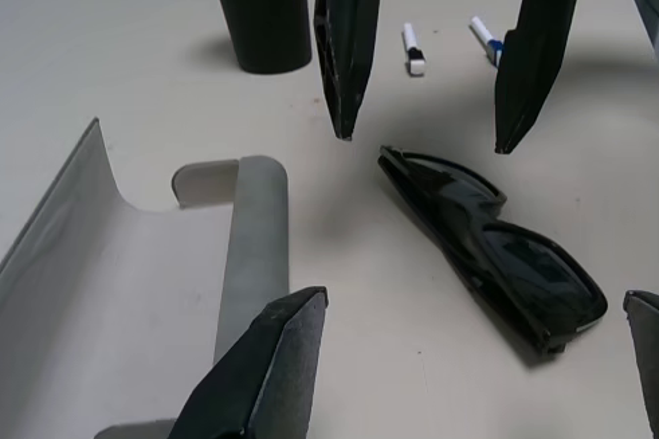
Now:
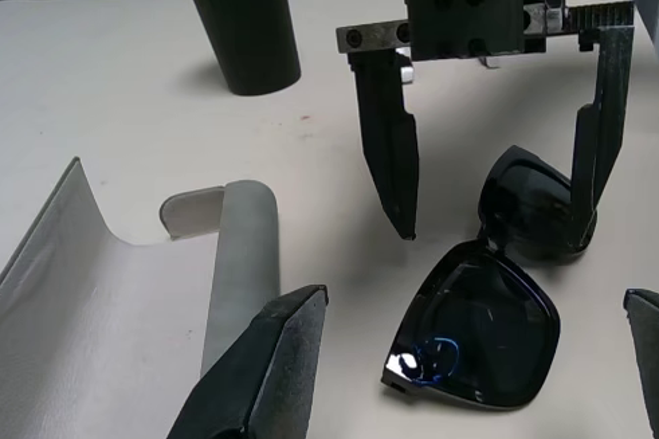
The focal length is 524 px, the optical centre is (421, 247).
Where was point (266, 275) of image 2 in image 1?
[278, 250]
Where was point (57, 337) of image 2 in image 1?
[69, 293]
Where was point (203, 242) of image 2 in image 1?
[214, 213]
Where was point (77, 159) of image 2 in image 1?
[96, 120]
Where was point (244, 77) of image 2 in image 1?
[256, 55]
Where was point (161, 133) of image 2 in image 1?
[171, 104]
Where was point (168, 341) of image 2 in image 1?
[177, 306]
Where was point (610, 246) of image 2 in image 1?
[608, 247]
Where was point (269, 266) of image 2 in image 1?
[281, 240]
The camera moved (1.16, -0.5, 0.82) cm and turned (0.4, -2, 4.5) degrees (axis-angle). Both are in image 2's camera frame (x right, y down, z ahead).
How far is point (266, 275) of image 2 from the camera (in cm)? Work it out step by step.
In image 1: (278, 250)
Lens distortion: small
Corrected for the turn = (278, 250) rotated by (-0.4, 2, -4.5) degrees = (298, 264)
Parallax in x = 298 - 266 = 32 px
Pixels from centre = 298 - 421 = -123 px
Depth = (focal length * move right - pixels from centre * move ahead) / parallax = (524 * 1.16 - (-123) * 0.82) / 32 = (607.84 - (-100.86)) / 32 = 708.7 / 32 = 22.1 cm
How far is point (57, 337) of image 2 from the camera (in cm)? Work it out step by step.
In image 1: (69, 293)
Lens distortion: small
Corrected for the turn = (69, 293) rotated by (-0.4, 2, -4.5) degrees = (99, 322)
Parallax in x = 99 - 57 = 42 px
Pixels from centre = 99 - 421 = -322 px
Depth = (focal length * move right - pixels from centre * move ahead) / parallax = (524 * 1.16 - (-322) * 0.82) / 42 = (607.84 - (-264.04)) / 42 = 871.88 / 42 = 20.8 cm
